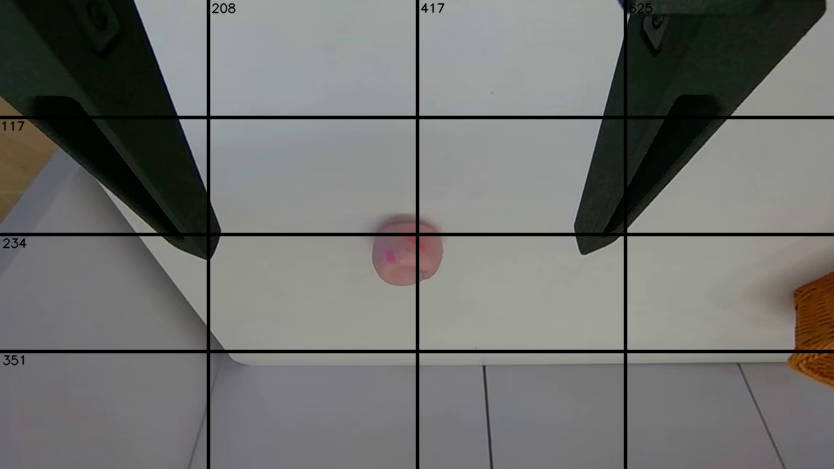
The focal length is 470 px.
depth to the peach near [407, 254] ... 392 millimeters
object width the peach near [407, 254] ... 61 millimeters
